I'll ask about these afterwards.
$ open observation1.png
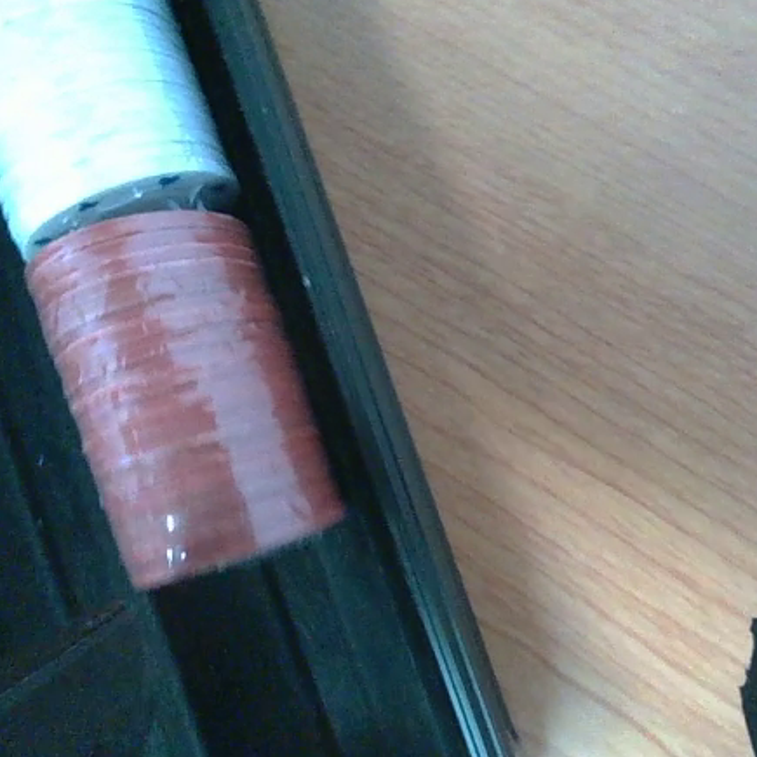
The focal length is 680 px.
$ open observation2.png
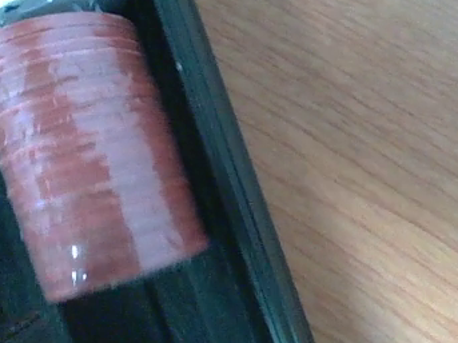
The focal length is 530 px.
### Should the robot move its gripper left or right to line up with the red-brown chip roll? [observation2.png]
left

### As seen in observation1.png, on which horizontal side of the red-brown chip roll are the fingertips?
right

